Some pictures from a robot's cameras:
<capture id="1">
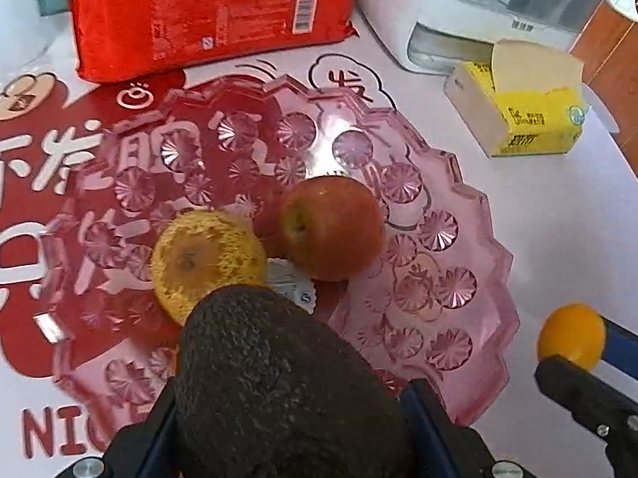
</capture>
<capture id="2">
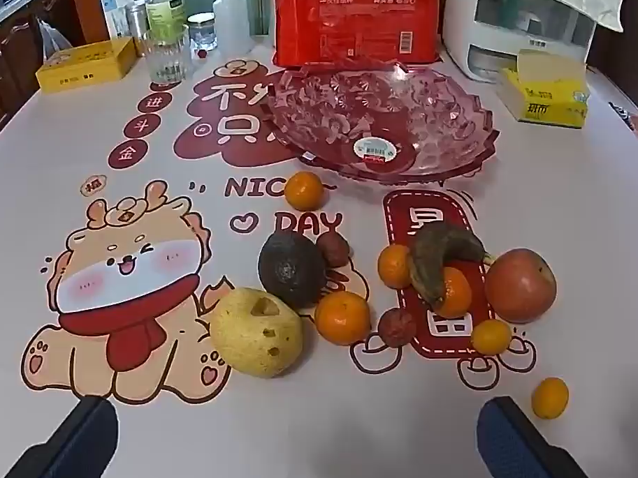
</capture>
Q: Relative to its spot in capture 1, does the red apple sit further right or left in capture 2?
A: Right
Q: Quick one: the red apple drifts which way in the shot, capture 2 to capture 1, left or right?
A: Left
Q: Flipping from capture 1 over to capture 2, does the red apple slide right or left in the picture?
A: Right
